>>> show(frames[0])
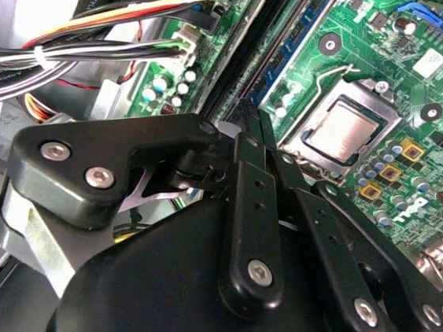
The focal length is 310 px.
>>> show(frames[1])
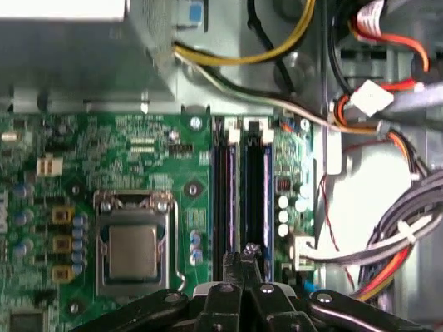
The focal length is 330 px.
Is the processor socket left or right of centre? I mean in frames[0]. right
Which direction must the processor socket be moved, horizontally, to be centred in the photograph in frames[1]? right
